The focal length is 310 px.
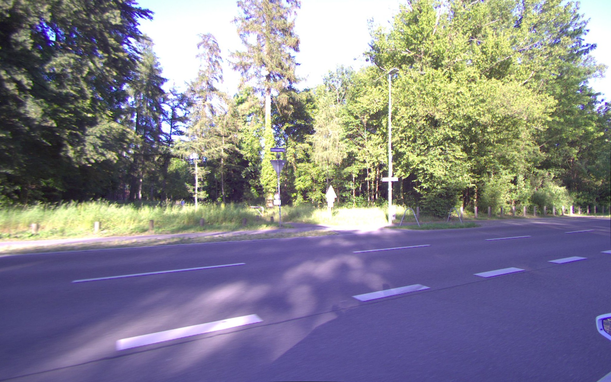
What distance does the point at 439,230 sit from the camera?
44.3ft

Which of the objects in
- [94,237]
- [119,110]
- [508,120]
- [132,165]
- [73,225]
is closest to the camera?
[94,237]

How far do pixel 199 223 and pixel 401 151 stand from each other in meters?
15.0

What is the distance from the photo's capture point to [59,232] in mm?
11061

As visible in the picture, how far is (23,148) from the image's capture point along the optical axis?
1385cm

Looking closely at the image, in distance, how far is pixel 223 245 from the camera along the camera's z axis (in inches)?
338

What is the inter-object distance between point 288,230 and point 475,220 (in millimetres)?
13076

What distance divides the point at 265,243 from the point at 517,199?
2824cm

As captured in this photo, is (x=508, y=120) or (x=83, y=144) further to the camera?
(x=508, y=120)

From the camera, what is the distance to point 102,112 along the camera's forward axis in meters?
17.3

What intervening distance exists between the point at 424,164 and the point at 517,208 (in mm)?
15104

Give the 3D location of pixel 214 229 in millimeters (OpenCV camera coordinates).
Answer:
(-4023, 1504, 13501)

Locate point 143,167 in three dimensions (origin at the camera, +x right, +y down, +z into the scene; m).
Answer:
(-22.85, -3.43, 43.45)

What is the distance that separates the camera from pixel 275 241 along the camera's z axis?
32.1ft

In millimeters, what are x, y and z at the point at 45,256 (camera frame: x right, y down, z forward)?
(-5776, 1327, 6902)

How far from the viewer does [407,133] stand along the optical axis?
19.6 meters

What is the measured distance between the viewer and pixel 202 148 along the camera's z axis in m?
18.5

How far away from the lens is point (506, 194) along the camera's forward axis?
27.5 meters

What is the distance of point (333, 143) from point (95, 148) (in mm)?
14669

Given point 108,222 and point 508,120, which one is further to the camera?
point 508,120

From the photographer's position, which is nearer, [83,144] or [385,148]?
[83,144]

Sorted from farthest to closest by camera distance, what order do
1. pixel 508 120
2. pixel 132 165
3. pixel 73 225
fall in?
pixel 132 165 > pixel 508 120 > pixel 73 225

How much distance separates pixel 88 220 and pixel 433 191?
19.2 meters
